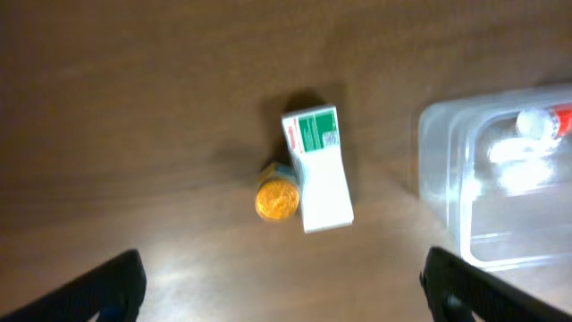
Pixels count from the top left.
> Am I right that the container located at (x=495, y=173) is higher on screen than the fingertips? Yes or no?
Yes.
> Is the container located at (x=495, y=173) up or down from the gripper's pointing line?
Down.
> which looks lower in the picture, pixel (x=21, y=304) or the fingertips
Pixel (x=21, y=304).
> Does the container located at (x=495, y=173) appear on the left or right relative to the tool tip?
right
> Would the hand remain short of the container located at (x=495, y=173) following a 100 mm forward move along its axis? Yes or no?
Yes.
